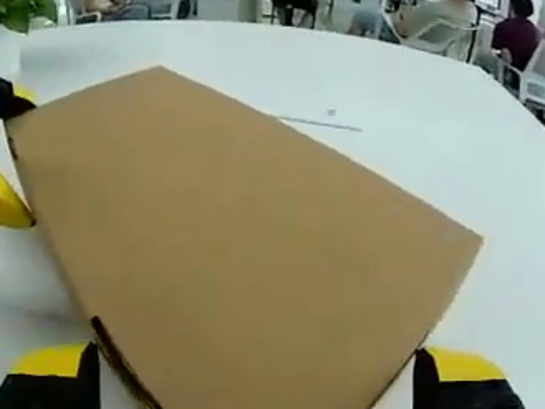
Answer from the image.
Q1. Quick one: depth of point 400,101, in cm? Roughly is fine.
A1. 52 centimeters.

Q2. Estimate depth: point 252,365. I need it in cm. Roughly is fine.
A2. That's 10 centimeters.

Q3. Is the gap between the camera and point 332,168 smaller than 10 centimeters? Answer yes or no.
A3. No

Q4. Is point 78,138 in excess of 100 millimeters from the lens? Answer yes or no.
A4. Yes

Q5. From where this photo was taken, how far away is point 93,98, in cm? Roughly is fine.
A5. It's 24 centimeters away.

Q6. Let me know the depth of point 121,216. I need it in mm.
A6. 140 millimeters, roughly.

